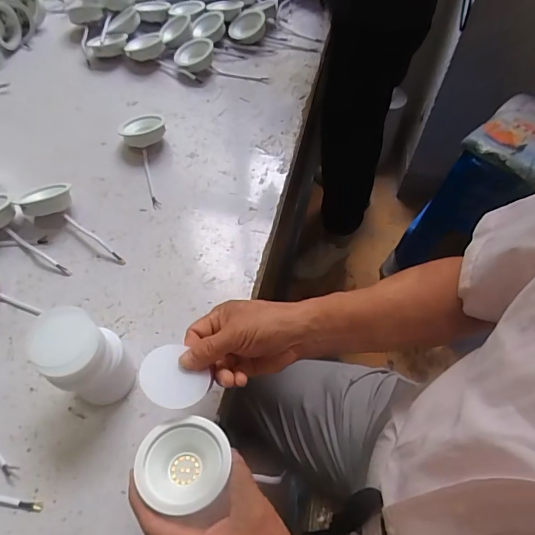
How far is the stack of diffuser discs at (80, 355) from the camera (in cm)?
42.0
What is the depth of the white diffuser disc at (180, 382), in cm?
36.9
